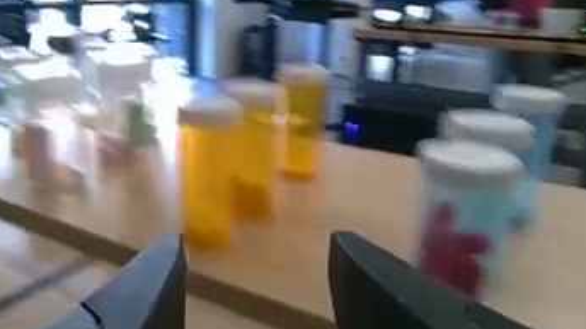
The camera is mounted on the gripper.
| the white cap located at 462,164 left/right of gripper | Right |
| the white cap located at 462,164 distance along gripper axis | 4.4 cm |
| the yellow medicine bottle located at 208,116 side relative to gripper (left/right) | Left |
